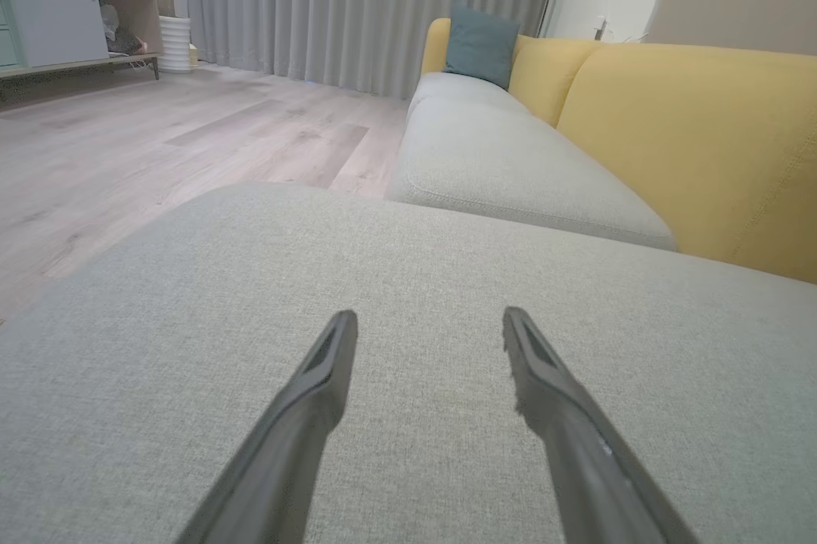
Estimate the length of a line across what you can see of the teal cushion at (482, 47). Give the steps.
True size ≈ 43.6 cm
Endpoints: (448, 41), (512, 53)
Size in the image = √((512 − 448)² + (53 − 41)²) = 65 px
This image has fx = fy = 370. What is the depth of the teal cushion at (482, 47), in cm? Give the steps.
Distance from the camera = focal length × true size / size in the image = 370 × 43.6 / 65 = 248.2 cm
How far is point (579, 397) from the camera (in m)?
0.074
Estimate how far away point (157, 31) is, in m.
2.318
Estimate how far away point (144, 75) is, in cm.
244.7
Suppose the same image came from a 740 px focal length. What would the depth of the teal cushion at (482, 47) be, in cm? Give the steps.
Distance from the camera = focal length × true size / size in the image = 740 × 43.6 / 65 = 496.4 cm
